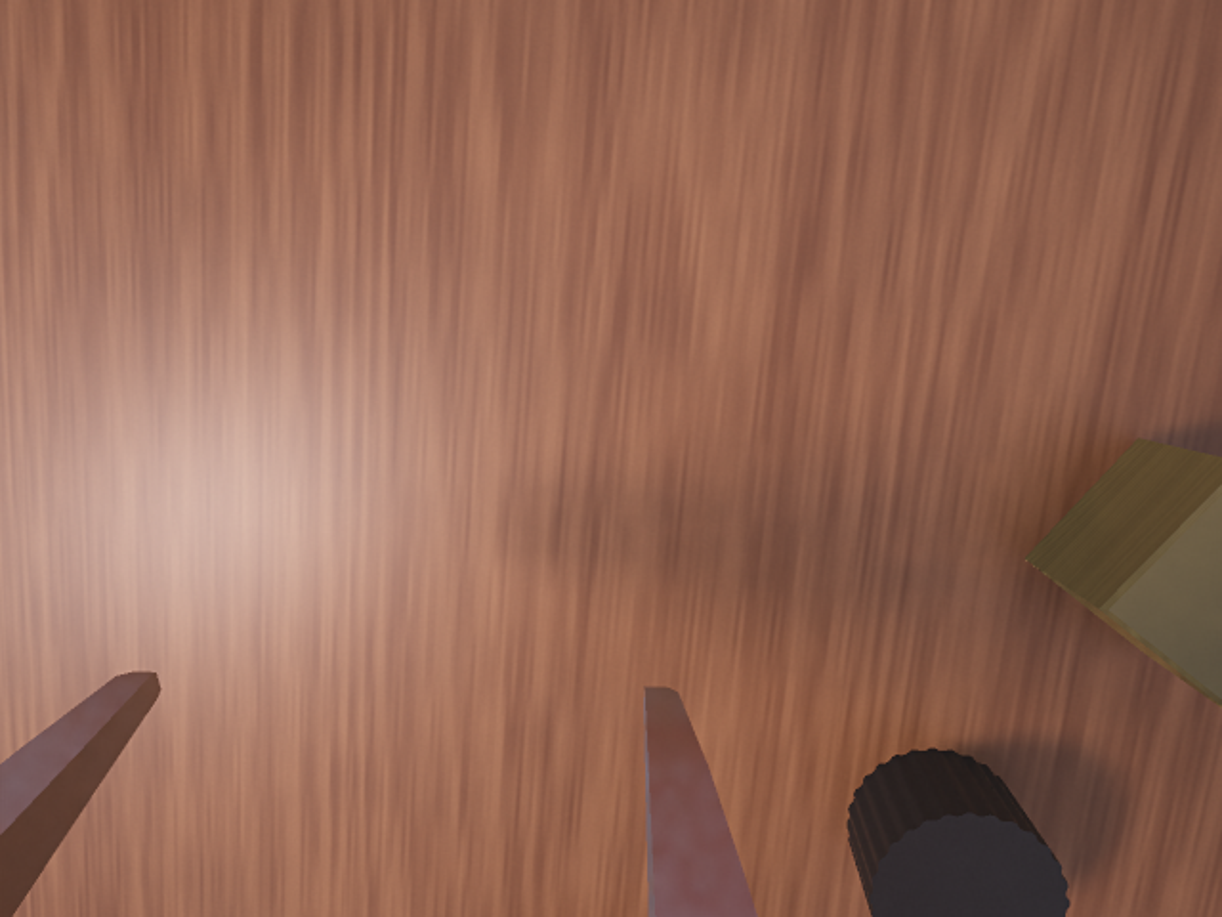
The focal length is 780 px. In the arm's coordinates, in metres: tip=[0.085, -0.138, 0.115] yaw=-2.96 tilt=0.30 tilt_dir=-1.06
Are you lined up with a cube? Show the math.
Cube: pixel (1150, 556)
Spot straight below the gripper: (492, 579)
Error right in the image ≈ 0.131 m
Error up in the image ≈ 0.023 m
Image right, in the arm's axes = (cos(yaw), sin(yaw)) = (cos(-2.96), sin(-2.96)) = (-0.984, -0.181)
Image up, in the arm's axes = (-sin(yaw), cos(yaw)) = (0.181, -0.984)
Move = error right × image right + error up × image up = 0.131 × (-0.984, -0.181) + 0.023 × (0.181, -0.984) = (-0.125, -0.046) m
New position = tip + move = (0.085, -0.138) + (-0.125, -0.046) = (-0.040, -0.184) m
Distance to move = √((-0.125)² + (-0.046)²) = 0.133 m
Lined up (within 0.02 m)? 0.133 ≥ 0.02, so no
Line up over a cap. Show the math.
Cap: pixel (949, 843)
Spot straight below the gripper: (492, 579)
Error right in the image ≈ 0.104 m
Error up in the image ≈ -0.043 m
Image right, in the arm's axes = (cos(yaw), sin(yaw)) = (cos(-2.96), sin(-2.96)) = (-0.984, -0.181)
Image up, in the arm's axes = (-sin(yaw), cos(yaw)) = (0.181, -0.984)
Move = error right × image right + error up × image up = 0.104 × (-0.984, -0.181) + (-0.043) × (0.181, -0.984) = (-0.110, 0.023) m
New position = tip + move = (0.085, -0.138) + (-0.110, 0.023) = (-0.025, -0.115) m
Distance to move = √((-0.110)² + 0.023²) = 0.112 m
Lined up already (within 0.02 m)? 0.112 ≥ 0.02, so no
